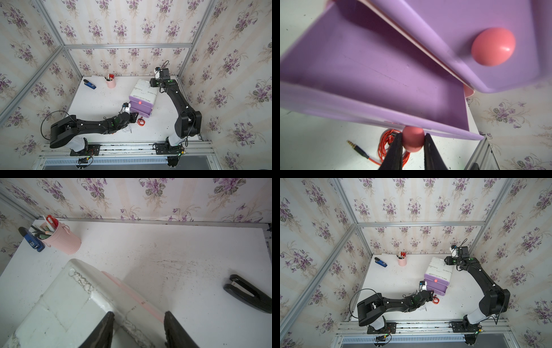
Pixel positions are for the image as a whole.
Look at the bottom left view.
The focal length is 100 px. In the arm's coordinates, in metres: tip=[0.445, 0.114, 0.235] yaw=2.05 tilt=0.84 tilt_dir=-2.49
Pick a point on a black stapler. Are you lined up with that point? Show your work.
Black stapler: at (250, 294)
Spot straight below the gripper: (137, 316)
Gap right in the image ≈ 0.272 m
Gap up in the image ≈ 0.032 m
Image right, in the arm's axes = (cos(yaw), sin(yaw)) = (cos(2.05), sin(2.05)) = (-0.461, 0.887)
Image up, in the arm's axes = (-sin(yaw), cos(yaw)) = (-0.887, -0.461)
Move = gap right * image right + gap up * image up = 0.272 * (-0.461, 0.887) + 0.032 * (-0.887, -0.461) = (-0.154, 0.227) m
New position = tip + move = (0.445, 0.114) + (-0.154, 0.227) = (0.291, 0.341) m
Length of the move = sqrt((-0.154)^2 + 0.227^2) = 0.274 m
Lined up (within 0.02 m)? 0.274 >= 0.02, so no
